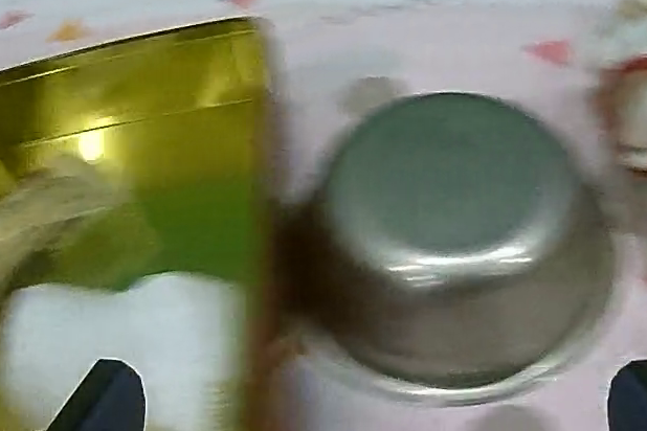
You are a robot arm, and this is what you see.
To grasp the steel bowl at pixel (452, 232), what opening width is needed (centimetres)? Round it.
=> It measures about 11 cm.
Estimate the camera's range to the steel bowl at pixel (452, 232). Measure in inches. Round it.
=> It's about 8 in away.
